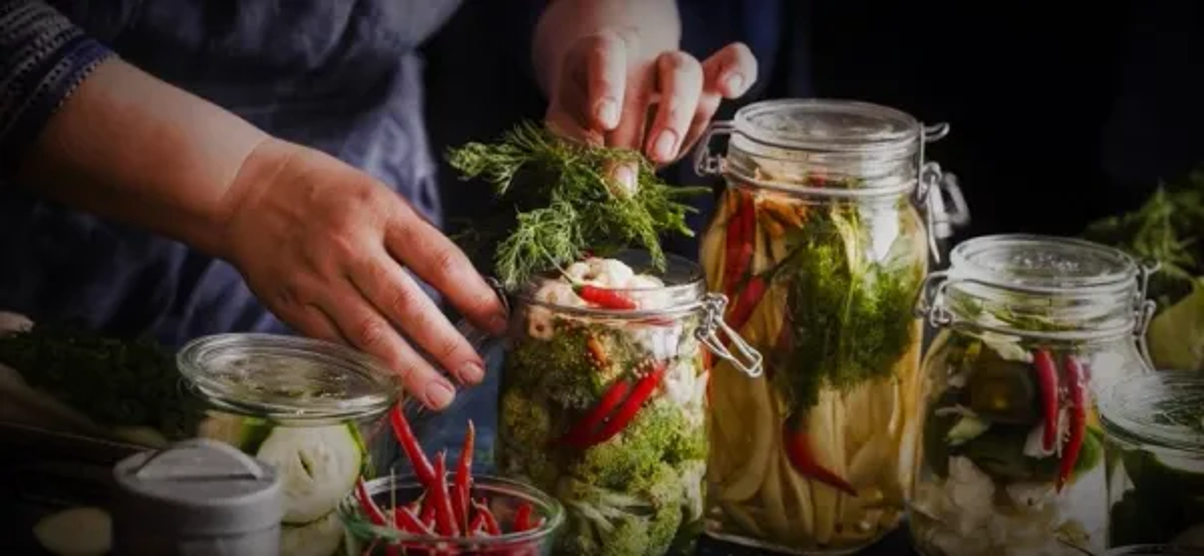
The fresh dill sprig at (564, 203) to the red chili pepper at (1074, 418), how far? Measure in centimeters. 28.6
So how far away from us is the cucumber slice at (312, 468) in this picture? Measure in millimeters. 1398
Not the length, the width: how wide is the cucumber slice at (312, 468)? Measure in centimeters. 5.2
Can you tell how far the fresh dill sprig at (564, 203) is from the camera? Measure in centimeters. 149.5
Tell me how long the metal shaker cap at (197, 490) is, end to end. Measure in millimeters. 74
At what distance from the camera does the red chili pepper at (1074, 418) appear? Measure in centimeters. 149.5
